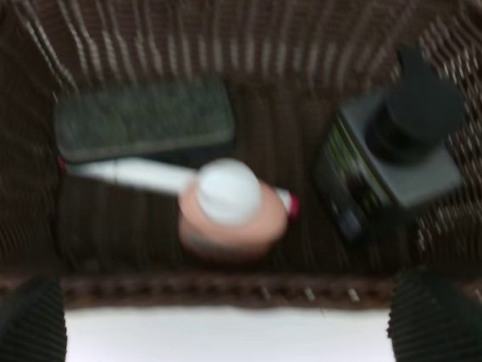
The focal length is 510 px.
- I'd like to know the width of the dark green rectangular eraser block seen at <144, 119>.
- 0.055 meters or so.
- Work out whether the dark green rectangular eraser block seen at <144, 119> or the white cap seen at <229, 210> is the more distant one.
- Looks like the dark green rectangular eraser block.
- What would the dark green rectangular eraser block seen at <144, 119> measure tip to tip?
- close to 0.127 meters
- What's the camera's distance to the dark green pump bottle seen at <389, 154>?
- It's 0.265 meters away.
